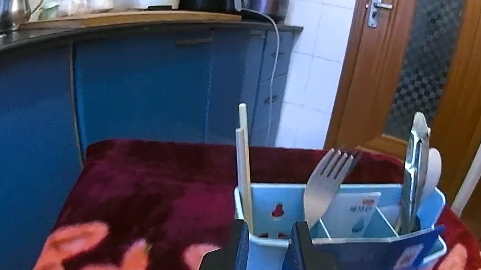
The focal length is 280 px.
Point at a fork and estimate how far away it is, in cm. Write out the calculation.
Pixel: (336, 165)
Edge pixels: (304, 214), (345, 152)
Apparent size = √((345 − 304)² + (214 − 152)²) = 74 px
Actual size ≈ 5.5 cm
Depth = focal length × actual size / apparent size = 280 × 5.5 / 74 = 20.8 cm
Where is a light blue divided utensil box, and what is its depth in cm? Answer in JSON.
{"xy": [374, 256], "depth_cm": 16.6}
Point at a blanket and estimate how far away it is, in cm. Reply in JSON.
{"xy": [147, 208], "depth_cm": 31.2}
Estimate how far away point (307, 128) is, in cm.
163.6
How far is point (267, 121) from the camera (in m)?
1.474
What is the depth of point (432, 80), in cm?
125.3
